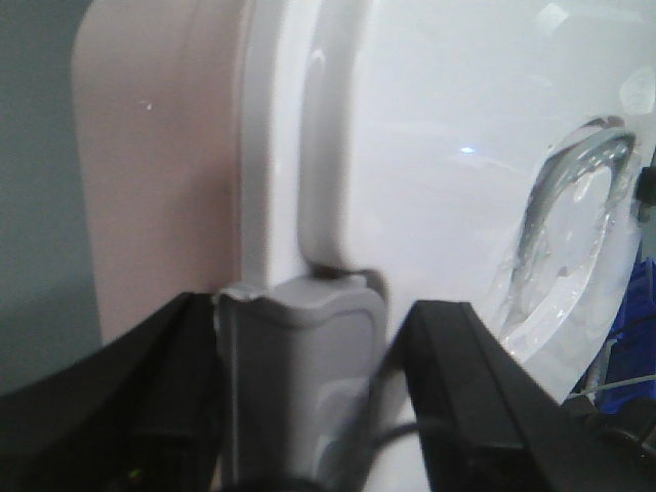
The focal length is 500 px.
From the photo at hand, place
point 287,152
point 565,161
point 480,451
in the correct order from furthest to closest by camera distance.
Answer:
point 565,161 → point 287,152 → point 480,451

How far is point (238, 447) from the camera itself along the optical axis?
0.104 m

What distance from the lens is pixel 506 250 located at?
182 mm

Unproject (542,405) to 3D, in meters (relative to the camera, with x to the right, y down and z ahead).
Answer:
(0.034, 0.027, 0.076)

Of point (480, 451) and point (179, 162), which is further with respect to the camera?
point (179, 162)

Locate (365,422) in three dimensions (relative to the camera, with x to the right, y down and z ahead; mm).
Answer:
(12, 46, 117)

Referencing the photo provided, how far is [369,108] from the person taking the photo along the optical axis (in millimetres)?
91

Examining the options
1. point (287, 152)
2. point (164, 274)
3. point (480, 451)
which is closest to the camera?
point (480, 451)

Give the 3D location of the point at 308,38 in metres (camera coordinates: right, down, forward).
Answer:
(-0.001, -0.031, 0.083)

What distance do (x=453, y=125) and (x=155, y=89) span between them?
0.218 feet

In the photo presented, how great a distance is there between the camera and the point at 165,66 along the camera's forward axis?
0.096 meters

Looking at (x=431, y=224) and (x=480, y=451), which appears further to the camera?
(x=431, y=224)

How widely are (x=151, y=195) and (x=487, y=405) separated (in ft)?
0.253

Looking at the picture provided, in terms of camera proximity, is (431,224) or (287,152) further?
(431,224)

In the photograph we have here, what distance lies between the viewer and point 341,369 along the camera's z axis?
100 mm

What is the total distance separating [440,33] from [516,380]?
0.221 feet

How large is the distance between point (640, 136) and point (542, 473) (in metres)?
0.260

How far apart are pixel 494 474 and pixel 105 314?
0.112 metres

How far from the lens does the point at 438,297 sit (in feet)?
0.445

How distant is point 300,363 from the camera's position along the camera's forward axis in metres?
0.093

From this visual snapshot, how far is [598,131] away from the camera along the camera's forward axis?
8.38 inches

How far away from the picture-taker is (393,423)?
132mm

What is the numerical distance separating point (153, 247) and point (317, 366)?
0.048m
